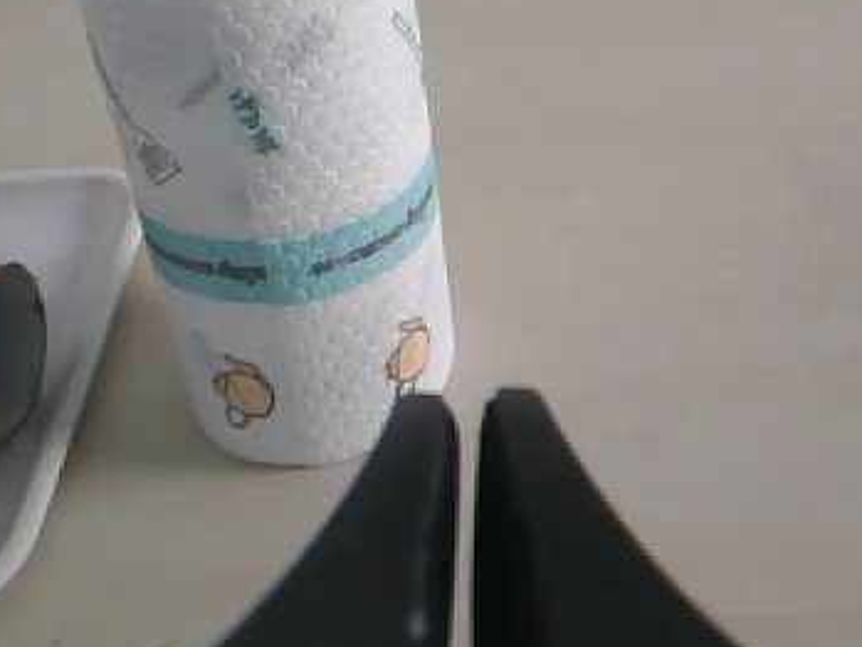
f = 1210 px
Operator: Estimate the camera's range to the roll seen at (248, 30).
A: 16 centimetres
B: 27 centimetres
Robot: B
Operator: Where's the roll seen at (248, 30) relative to the claw, left or right?
A: right
B: left
Robot: B
